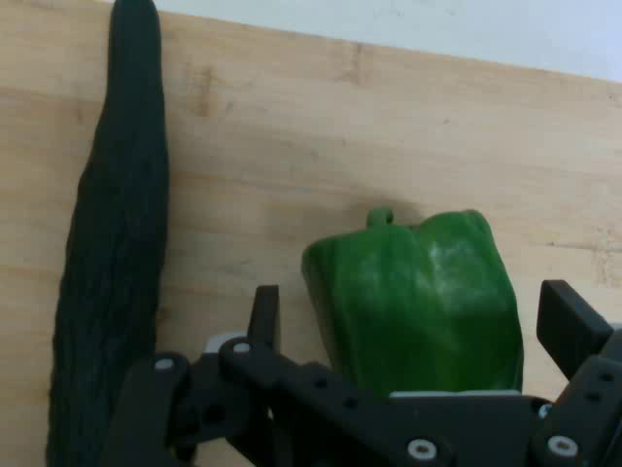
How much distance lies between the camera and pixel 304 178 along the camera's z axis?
244 mm

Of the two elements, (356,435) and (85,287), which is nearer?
(356,435)

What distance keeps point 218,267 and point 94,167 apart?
0.201ft

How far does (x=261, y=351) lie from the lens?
0.133 m

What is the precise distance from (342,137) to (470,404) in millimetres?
154

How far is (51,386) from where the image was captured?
0.217 meters

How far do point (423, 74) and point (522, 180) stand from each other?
62 mm

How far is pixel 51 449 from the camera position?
209 millimetres

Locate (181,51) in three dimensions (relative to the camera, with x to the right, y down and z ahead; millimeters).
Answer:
(-56, -78, 253)

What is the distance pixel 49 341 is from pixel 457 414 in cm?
16.6

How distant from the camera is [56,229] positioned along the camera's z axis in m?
0.230

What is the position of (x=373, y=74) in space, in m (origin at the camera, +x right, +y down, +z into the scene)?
(0.027, -0.069, 0.256)

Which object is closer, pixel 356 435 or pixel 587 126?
pixel 356 435

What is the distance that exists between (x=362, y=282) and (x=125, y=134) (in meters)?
0.116

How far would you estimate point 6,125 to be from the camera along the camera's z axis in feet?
0.779

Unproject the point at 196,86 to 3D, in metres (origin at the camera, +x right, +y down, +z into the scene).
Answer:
(-0.049, -0.062, 0.249)

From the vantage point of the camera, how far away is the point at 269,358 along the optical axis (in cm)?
13.1

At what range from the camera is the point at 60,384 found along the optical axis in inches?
8.39

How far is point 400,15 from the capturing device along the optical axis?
0.265 m

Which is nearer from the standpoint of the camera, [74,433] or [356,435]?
[356,435]

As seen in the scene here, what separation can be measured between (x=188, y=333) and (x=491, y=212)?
132mm
